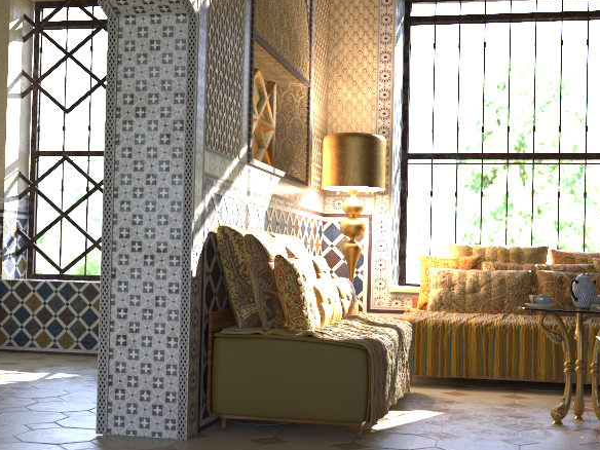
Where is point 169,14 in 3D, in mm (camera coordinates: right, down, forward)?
(-959, -1539, 6725)

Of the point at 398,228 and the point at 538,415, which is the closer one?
the point at 538,415

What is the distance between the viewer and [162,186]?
21.9 ft

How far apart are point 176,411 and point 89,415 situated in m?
1.31

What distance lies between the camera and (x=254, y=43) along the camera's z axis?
322 inches

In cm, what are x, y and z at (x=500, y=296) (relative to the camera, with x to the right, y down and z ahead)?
(226, 81, 1020)

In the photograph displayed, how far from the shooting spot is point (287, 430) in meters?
7.04

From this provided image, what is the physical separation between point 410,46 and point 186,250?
6748mm

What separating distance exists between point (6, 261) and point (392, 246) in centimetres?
533

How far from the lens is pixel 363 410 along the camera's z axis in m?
6.67

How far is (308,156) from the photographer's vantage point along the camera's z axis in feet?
34.4

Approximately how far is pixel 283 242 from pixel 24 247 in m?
5.74

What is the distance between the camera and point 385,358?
718 cm

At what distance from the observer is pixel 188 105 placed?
6649 mm

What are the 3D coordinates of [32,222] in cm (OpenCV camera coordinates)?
(-382, -3, 1308)

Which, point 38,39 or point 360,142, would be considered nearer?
point 360,142

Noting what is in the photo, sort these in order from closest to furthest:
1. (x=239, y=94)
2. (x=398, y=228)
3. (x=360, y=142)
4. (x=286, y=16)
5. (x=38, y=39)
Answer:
(x=239, y=94)
(x=286, y=16)
(x=360, y=142)
(x=398, y=228)
(x=38, y=39)

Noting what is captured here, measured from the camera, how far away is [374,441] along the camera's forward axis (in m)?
6.69

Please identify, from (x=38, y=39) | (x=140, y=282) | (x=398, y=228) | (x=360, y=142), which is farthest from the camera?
(x=38, y=39)

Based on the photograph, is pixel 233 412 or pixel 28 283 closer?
pixel 233 412

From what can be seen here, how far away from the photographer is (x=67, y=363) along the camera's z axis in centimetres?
1127

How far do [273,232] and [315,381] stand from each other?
8.49 ft

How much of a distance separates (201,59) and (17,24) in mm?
6947
